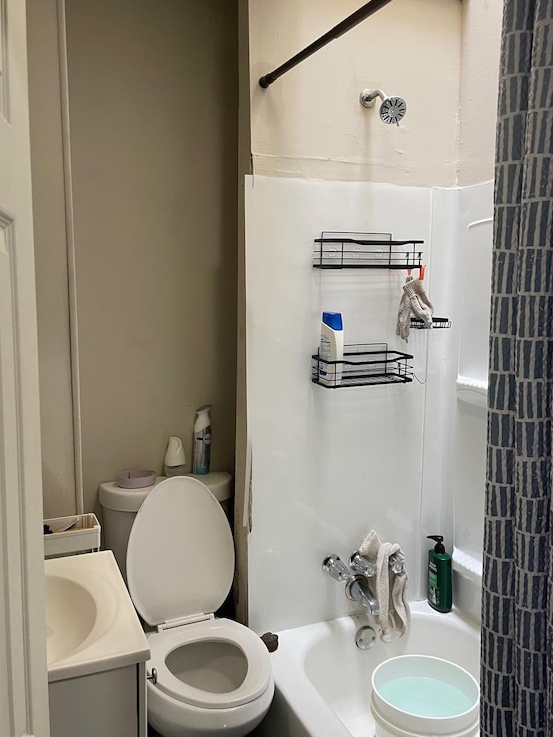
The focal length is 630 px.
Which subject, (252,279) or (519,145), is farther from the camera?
(252,279)

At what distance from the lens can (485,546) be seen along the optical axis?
1126 mm

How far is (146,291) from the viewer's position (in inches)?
83.4

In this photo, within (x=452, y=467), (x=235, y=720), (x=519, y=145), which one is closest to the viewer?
(x=519, y=145)

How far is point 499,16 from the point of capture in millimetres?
2004

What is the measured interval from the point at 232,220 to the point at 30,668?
1.69 metres

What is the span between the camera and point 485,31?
2065mm

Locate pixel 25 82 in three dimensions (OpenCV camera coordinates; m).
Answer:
(-0.33, -0.38, 0.82)

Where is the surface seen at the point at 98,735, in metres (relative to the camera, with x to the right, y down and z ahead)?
(-0.37, 0.76, 1.31)

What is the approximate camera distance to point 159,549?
6.62 feet

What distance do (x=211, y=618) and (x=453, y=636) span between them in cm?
84

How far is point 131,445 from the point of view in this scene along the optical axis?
216 cm

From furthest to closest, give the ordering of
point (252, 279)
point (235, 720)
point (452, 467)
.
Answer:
point (452, 467), point (252, 279), point (235, 720)

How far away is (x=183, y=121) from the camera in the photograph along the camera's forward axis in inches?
82.8

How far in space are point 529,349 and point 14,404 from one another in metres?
0.77

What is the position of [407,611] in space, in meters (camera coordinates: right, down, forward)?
(0.45, 0.84, 2.19)

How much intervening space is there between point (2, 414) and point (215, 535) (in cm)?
155

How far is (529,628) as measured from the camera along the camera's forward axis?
1.05 m

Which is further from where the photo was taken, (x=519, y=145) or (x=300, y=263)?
(x=300, y=263)

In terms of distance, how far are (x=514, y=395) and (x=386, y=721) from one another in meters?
1.14

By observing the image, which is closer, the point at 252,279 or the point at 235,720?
the point at 235,720

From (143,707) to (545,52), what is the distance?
143 cm

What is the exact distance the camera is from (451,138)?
2.21 m
